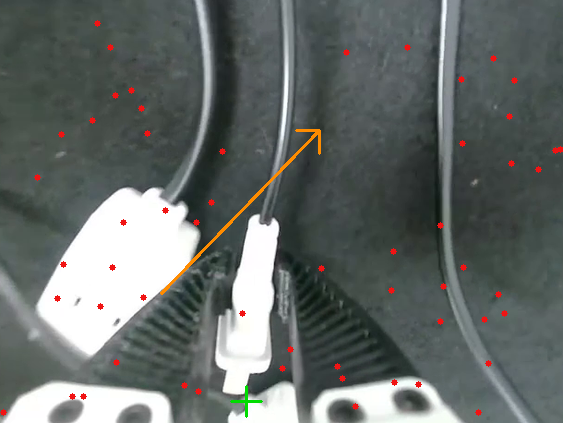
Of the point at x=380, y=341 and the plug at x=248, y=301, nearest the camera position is the point at x=380, y=341.
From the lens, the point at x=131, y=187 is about five inches away.
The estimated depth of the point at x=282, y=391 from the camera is six inches.
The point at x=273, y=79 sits four inches from the camera.
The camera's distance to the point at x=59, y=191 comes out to five inches.
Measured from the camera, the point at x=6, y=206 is five inches away.
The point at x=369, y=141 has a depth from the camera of four inches.
